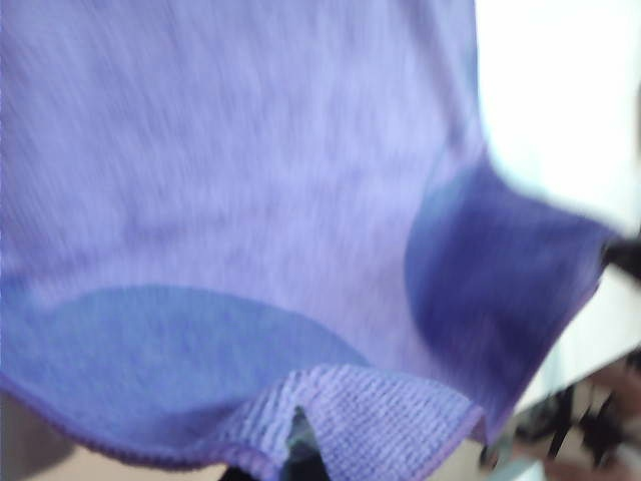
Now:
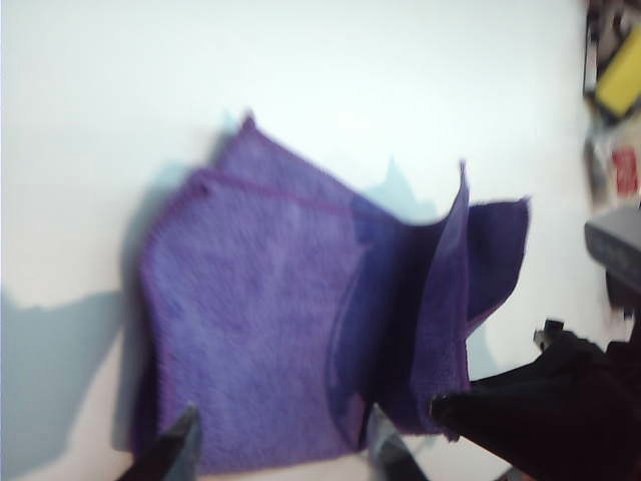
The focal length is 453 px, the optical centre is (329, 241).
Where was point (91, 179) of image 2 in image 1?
out of view
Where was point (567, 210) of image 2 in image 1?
[612, 159]
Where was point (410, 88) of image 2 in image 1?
out of view
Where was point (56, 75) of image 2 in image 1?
out of view
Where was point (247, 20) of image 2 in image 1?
out of view
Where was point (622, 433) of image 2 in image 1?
out of view
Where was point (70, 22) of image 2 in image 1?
out of view
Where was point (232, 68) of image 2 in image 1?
out of view
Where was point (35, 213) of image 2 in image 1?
out of view
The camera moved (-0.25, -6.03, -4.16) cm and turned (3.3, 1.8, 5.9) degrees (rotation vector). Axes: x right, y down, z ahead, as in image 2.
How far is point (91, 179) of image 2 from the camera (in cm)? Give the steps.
Same point in image 1: out of view, so can't triangulate
Depth by eye ≈ 17.5 cm
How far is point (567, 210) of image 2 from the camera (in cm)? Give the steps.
Same point in image 1: (612, 159)
Lens distortion: small
Corrected for the turn = (612, 159) rotated by (-3.3, -1.8, -5.9) degrees = (582, 160)
Shift in y = 160 - 210 = -50 px
Pixels from centre = 160 - 241 = -81 px
Depth = (focal length * move down - pixels from centre * move ahead) / shift = (453 * (-6.03) - (-81) * (-4.16)) / (-50) = (-2731.59 - 336.96) / (-50) = -3068.55 / (-50) = 61.4 cm
